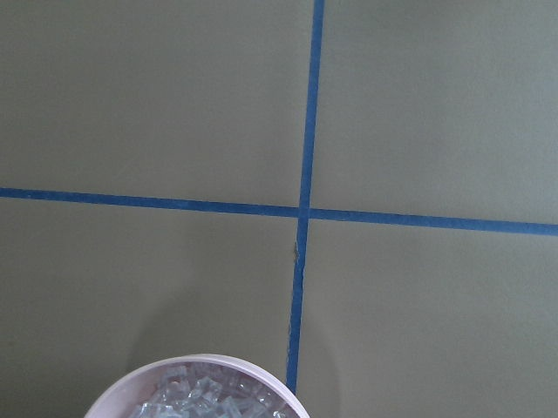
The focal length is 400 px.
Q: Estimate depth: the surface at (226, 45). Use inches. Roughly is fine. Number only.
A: 16
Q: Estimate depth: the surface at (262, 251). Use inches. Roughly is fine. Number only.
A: 15
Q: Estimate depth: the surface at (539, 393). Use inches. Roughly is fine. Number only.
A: 14
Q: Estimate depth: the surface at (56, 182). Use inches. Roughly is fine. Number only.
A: 17
